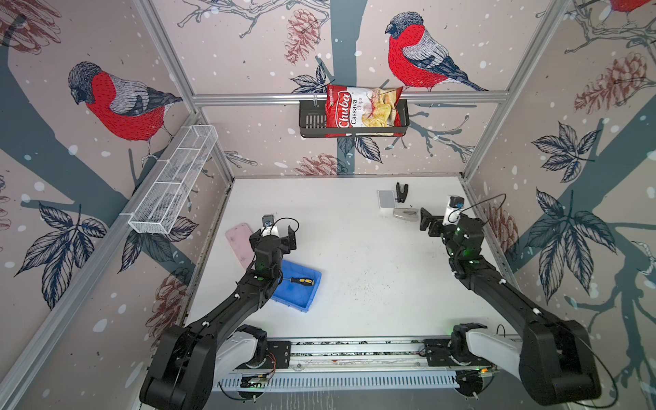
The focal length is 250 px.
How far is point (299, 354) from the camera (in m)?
0.758
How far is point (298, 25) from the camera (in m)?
0.800
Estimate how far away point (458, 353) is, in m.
0.674
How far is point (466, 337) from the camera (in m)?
0.643
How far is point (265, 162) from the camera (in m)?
1.213
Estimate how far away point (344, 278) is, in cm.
90.6
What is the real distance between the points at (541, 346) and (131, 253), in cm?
95.5
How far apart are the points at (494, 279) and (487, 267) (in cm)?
5.2
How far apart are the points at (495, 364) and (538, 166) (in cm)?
62.0
